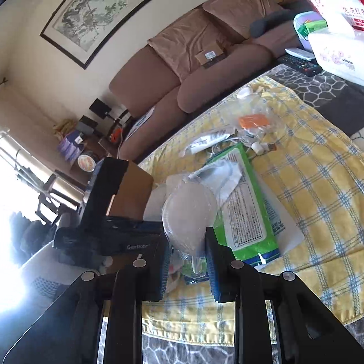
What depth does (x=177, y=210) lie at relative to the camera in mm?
115

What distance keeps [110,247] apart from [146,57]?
1629 millimetres

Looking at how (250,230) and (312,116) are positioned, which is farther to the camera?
(312,116)

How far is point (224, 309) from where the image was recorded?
0.504ft

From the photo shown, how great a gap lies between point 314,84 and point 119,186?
408mm

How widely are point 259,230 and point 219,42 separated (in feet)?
3.534

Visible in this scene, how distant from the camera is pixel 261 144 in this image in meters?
0.249

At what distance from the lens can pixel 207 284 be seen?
191 mm

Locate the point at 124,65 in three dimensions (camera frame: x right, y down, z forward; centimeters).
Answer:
(-55.6, -111.4, 131.2)

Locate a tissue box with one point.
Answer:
[348,56]

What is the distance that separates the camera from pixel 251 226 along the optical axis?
0.594 ft

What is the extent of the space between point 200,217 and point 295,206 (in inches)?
5.26

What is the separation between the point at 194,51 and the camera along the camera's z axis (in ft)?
3.463

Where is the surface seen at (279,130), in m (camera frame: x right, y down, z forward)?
(0.163, -0.087, 0.247)

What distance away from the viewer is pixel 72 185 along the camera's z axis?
1292 millimetres

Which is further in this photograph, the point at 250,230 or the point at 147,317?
the point at 147,317

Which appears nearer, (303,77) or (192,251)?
(192,251)

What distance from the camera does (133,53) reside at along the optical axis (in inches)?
52.40
